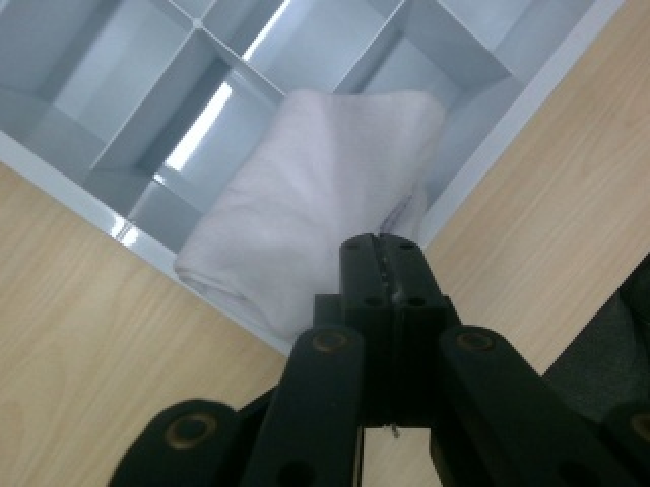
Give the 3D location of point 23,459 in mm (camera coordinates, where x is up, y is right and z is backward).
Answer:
(-128, -178, -261)

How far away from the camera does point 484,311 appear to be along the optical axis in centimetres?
27.3

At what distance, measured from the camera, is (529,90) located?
170 millimetres

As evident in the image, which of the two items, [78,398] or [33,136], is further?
[78,398]

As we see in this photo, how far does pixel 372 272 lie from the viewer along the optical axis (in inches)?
3.67

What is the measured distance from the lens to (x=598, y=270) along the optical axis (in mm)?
276

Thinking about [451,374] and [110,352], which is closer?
[451,374]

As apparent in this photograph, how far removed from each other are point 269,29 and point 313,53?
2.6cm

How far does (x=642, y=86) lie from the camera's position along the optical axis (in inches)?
10.14

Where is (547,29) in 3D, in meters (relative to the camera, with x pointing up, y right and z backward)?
(0.095, 0.099, -0.192)

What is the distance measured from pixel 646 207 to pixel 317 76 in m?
0.22

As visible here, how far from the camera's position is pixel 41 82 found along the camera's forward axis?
0.720 ft

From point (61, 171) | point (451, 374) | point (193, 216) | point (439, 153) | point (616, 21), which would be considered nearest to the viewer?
point (451, 374)

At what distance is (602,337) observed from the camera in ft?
1.22

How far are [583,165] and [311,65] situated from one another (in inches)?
6.81

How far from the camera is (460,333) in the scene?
7.3 cm

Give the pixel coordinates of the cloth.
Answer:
(309, 203)

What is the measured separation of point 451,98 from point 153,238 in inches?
6.87
